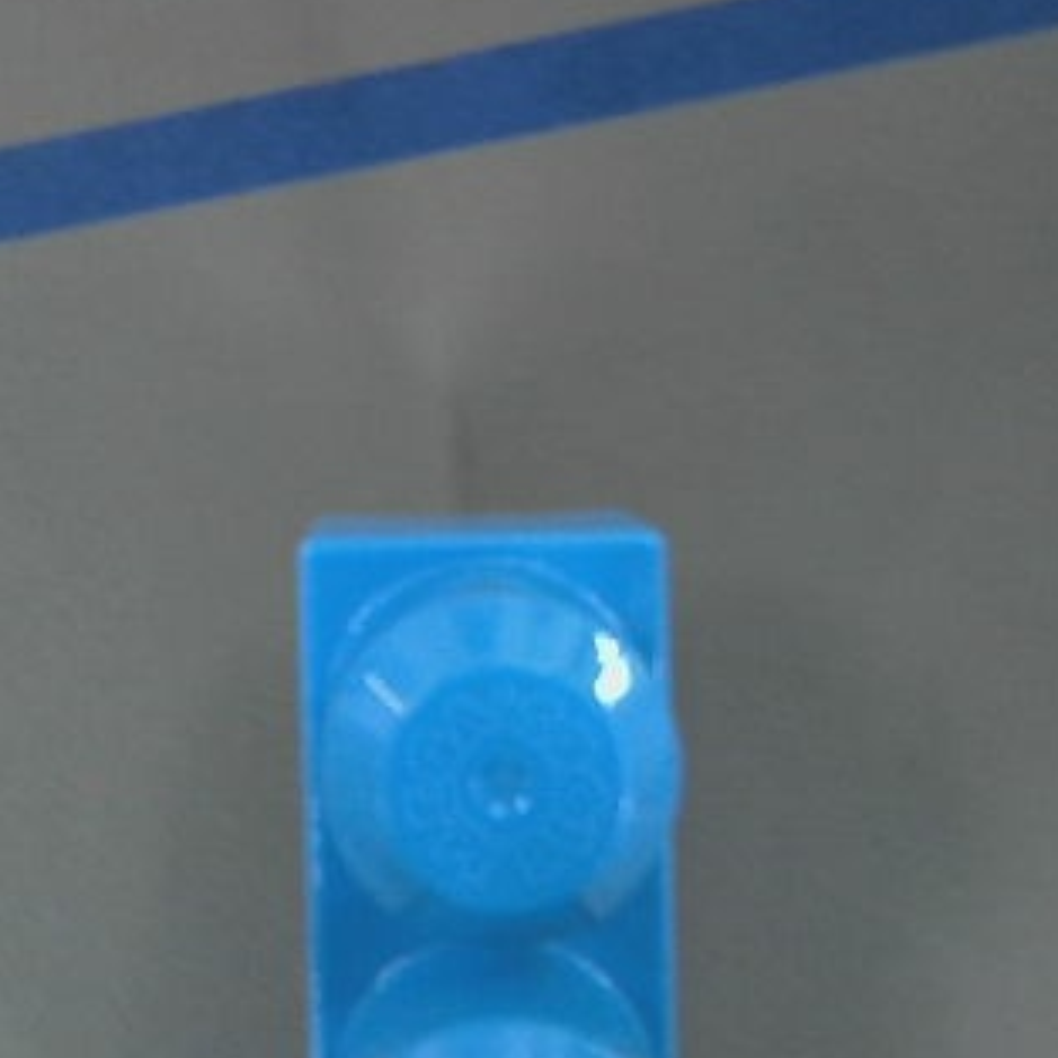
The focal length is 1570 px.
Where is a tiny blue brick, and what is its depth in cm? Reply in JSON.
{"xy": [491, 762], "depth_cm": 12.8}
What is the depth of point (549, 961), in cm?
13.9
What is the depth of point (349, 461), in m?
0.175
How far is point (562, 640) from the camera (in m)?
0.132
